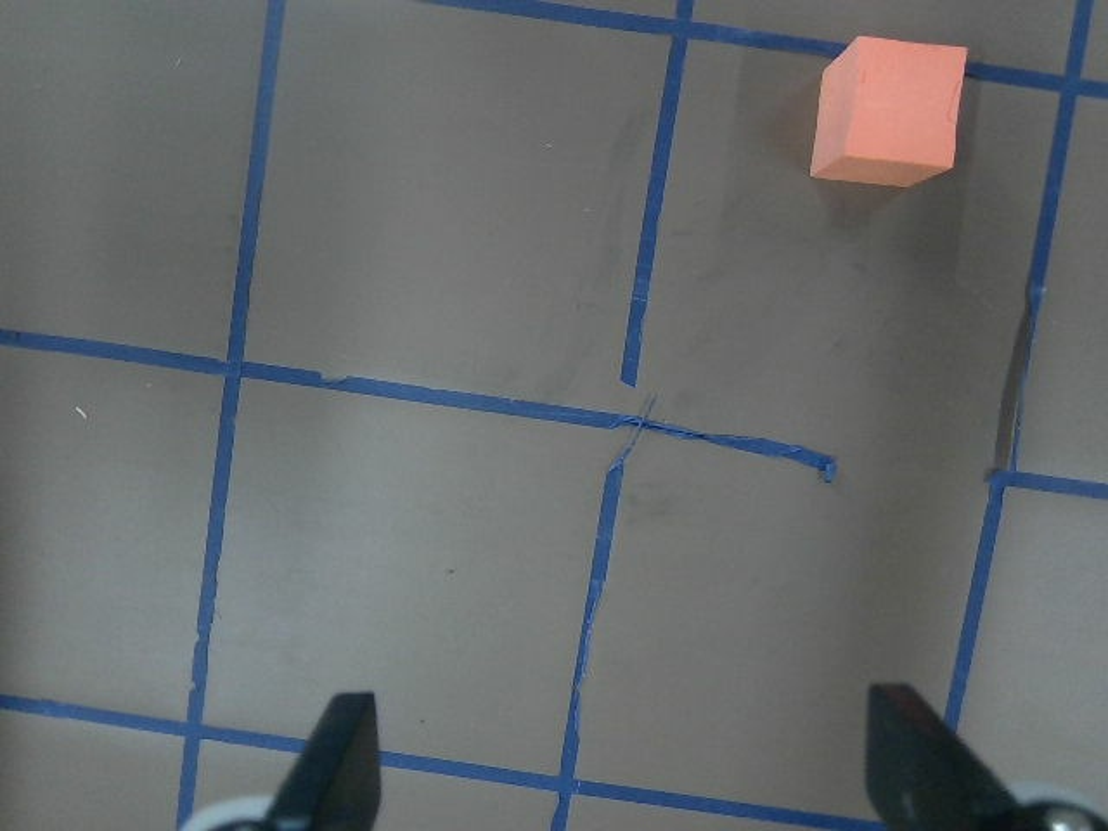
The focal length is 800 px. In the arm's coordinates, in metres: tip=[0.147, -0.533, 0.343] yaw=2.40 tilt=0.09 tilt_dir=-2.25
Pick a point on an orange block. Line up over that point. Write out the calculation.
Orange block: pixel (890, 94)
Where the gripper would land: (585, 501)
Error right in the image: about 0.164 m
Error up in the image: about 0.219 m
Image right, in the arm's axes = (cos(yaw), sin(yaw)) = (cos(2.40), sin(2.40)) = (-0.737, 0.675)
Image up, in the arm's axes = (-sin(yaw), cos(yaw)) = (-0.675, -0.737)
Move = error right * image right + error up * image up = 0.164 * (-0.737, 0.675) + 0.219 * (-0.675, -0.737) = (-0.269, -0.051) m
Goal = tip + move = (0.147, -0.533) + (-0.269, -0.051) = (-0.122, -0.584) m
Distance to move = sqrt((-0.269)^2 + (-0.051)^2) = 0.274 m
Lined up before moving (within 0.02 m)? 0.274 >= 0.02, so no
